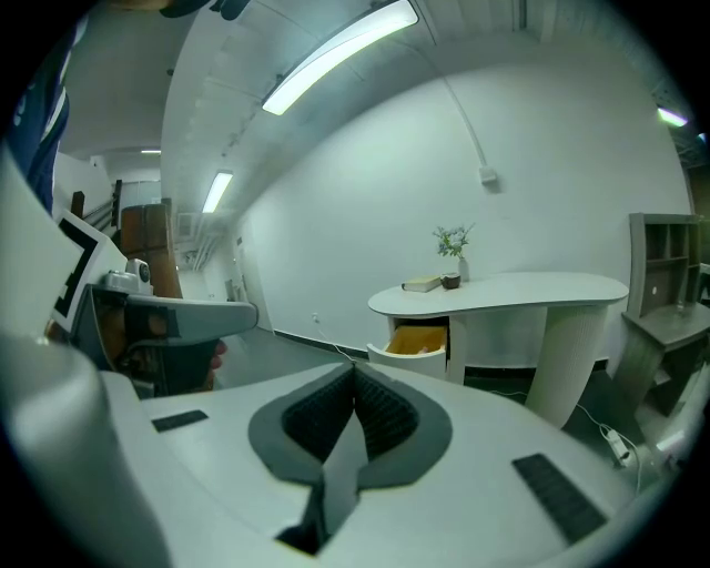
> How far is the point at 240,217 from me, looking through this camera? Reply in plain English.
About 2.63 meters from the camera.
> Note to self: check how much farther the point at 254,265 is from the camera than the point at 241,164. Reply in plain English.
Close to 0.75 meters.
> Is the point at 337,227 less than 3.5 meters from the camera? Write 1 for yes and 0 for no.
1
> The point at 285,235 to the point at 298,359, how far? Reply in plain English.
It's about 1.46 meters.
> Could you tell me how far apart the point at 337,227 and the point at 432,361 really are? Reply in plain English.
~1.28 meters
